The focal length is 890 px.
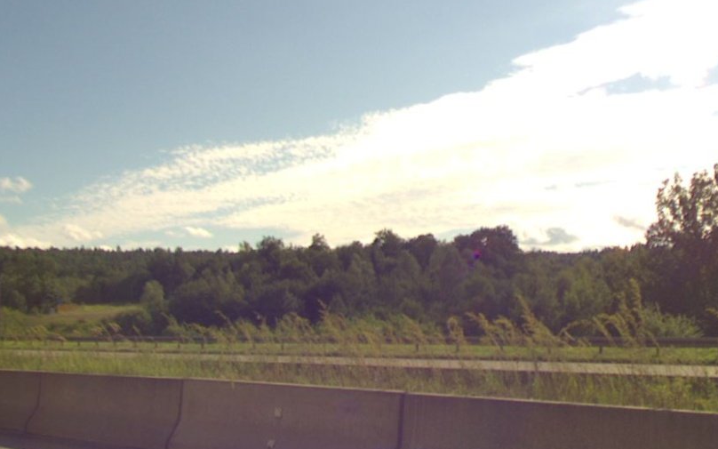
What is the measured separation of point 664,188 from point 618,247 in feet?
21.1

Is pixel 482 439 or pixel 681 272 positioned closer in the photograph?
pixel 482 439

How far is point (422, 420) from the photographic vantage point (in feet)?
25.8

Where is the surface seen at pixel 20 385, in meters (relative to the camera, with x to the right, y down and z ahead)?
(-4.97, 2.31, 13.25)

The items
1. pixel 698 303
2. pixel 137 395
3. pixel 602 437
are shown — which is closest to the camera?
pixel 602 437

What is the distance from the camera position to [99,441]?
11273mm

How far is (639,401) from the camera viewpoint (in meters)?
6.89

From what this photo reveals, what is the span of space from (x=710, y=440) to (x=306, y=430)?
420 cm

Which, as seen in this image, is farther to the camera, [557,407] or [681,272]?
[681,272]

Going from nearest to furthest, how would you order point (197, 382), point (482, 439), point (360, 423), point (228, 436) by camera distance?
point (482, 439), point (360, 423), point (228, 436), point (197, 382)

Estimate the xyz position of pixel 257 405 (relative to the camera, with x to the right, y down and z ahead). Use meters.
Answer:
(-1.08, 1.90, 9.50)

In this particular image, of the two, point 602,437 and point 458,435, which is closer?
point 602,437

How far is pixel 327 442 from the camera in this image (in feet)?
28.1

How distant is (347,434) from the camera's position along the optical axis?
8.49 m

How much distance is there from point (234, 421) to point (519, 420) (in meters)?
3.77

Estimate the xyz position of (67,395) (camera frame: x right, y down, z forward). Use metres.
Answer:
(-3.99, 2.29, 12.30)

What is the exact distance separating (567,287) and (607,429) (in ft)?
232

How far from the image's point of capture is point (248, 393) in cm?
962

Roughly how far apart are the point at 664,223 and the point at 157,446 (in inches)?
2685

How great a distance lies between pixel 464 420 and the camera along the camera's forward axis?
754 centimetres

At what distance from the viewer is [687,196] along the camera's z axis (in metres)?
72.4

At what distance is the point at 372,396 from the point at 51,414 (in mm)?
6055

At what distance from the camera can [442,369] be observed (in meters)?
9.92
